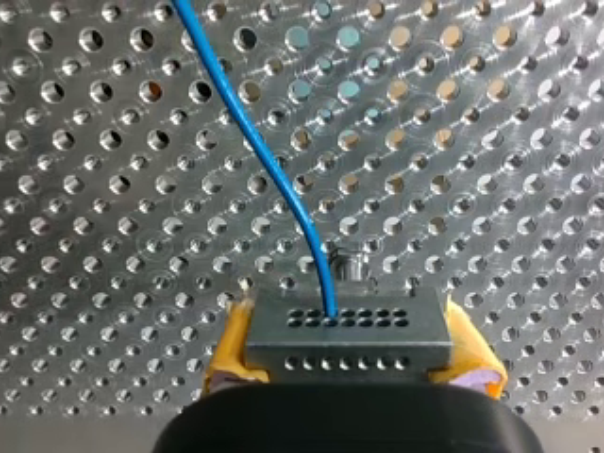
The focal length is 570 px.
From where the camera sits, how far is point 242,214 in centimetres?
26.0

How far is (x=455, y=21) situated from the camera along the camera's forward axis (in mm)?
218

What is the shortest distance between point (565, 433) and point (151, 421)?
0.229 m

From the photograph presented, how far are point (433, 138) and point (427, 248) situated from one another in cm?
5.2

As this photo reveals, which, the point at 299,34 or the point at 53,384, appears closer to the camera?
the point at 299,34

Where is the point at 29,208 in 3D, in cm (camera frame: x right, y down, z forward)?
(-12.2, -0.8, 26.6)

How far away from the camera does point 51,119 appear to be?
0.810 ft

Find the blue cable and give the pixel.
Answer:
[263, 150]

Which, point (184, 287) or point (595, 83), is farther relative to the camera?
point (184, 287)

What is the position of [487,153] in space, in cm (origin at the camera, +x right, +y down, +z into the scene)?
(7.9, -3.1, 23.9)

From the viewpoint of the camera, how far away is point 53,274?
28.0cm

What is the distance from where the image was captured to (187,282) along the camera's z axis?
0.910 ft

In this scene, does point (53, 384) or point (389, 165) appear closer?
point (389, 165)

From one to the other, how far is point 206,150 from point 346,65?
0.227 feet

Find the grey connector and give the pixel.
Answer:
(350, 329)

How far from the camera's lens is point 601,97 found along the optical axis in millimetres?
226

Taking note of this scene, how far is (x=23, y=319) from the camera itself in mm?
293

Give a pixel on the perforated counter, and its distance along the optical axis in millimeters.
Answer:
(578, 150), 235 millimeters

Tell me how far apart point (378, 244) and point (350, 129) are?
0.184ft

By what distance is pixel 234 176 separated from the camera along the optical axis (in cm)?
25.2
